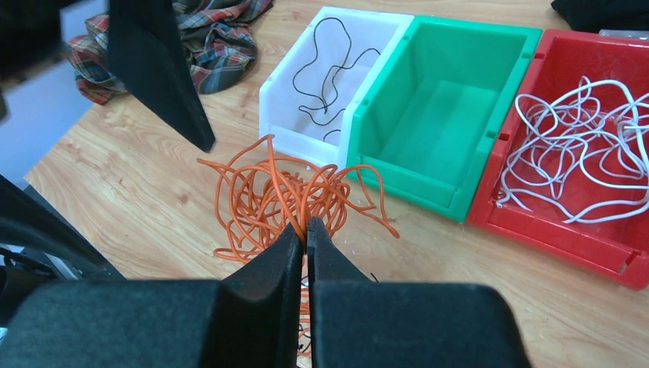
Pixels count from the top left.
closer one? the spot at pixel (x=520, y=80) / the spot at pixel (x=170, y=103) The spot at pixel (x=170, y=103).
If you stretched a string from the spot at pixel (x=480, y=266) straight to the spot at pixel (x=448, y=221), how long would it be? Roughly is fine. About 48 millimetres.
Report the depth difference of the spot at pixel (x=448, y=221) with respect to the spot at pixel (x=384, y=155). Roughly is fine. About -52 millimetres.
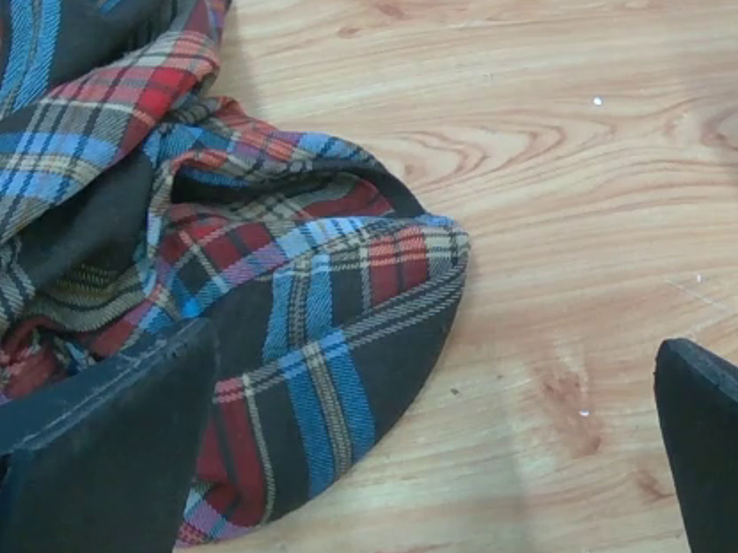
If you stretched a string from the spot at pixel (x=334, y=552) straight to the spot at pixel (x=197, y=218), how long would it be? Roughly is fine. About 101 millimetres.
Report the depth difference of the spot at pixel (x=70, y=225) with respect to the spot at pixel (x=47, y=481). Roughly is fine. About 108 millimetres.
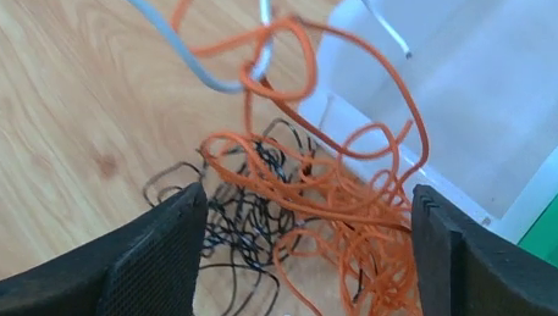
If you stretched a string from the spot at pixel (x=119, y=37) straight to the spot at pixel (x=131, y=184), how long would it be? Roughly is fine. About 110 millimetres.
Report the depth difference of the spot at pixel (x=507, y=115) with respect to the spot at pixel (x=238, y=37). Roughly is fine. About -63 millimetres.
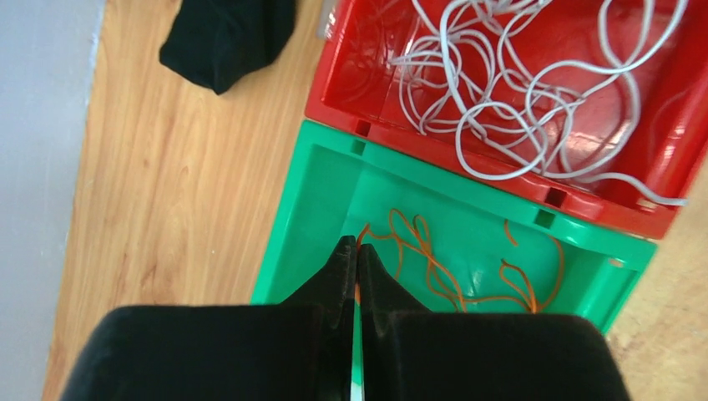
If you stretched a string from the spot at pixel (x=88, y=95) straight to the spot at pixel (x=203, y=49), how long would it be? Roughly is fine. About 177 millimetres.
